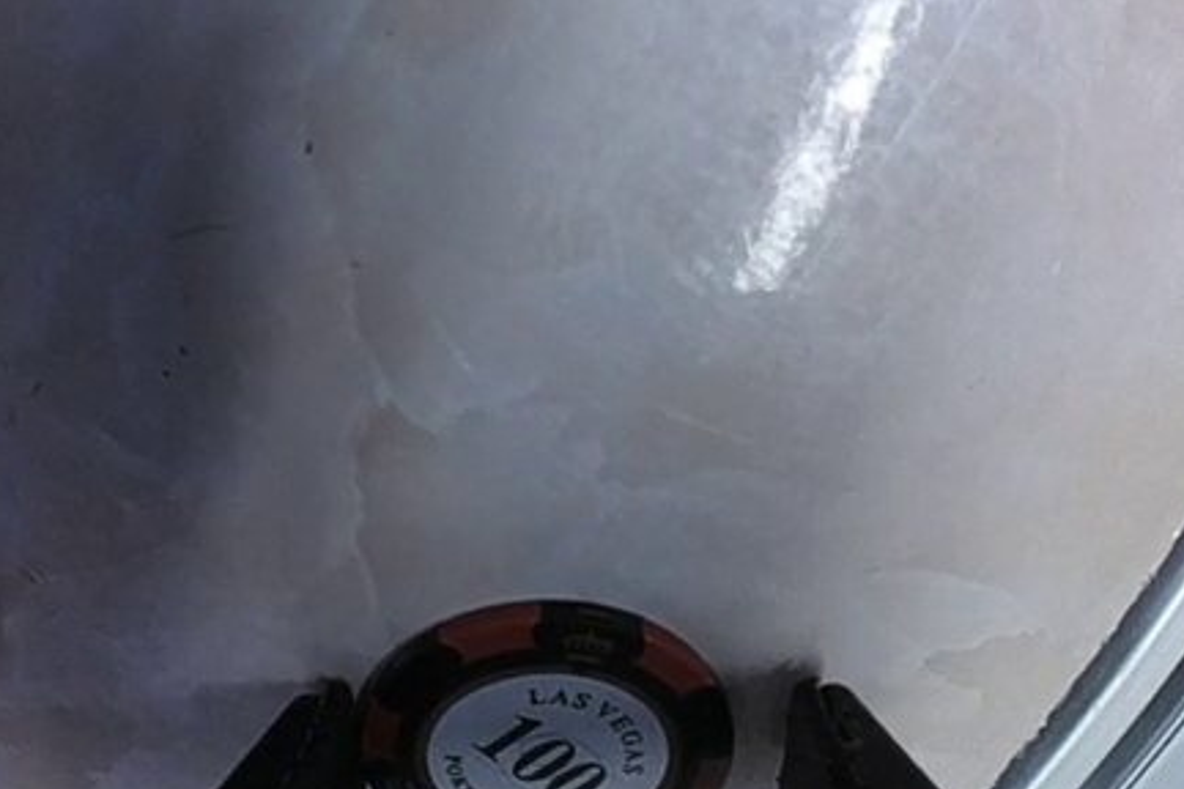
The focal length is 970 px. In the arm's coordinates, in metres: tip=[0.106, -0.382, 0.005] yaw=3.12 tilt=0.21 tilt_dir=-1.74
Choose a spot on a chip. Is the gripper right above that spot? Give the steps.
Chip: pixel (541, 735)
Spot straight below the gripper: (571, 735)
Error right in the picture ≈ -0.003 m
Error up in the picture ≈ 0.002 m
Picture right, in the arm's axes = (cos(yaw), sin(yaw)) = (cos(3.12), sin(3.12)) = (-1.000, 0.022)
Picture up, in the arm's axes = (-sin(yaw), cos(yaw)) = (-0.022, -1.000)
Move = error right × picture right + error up × picture up = -0.003 × (-1.000, 0.022) + 0.002 × (-0.022, -1.000) = (0.003, -0.002) m
Goal = tip + move = (0.106, -0.382) + (0.003, -0.002) = (0.109, -0.384) m
Distance to move = √(0.003² + (-0.002)²) = 0.004 m
Lined up (within 0.02 m)? 0.004 < 0.02, so yes
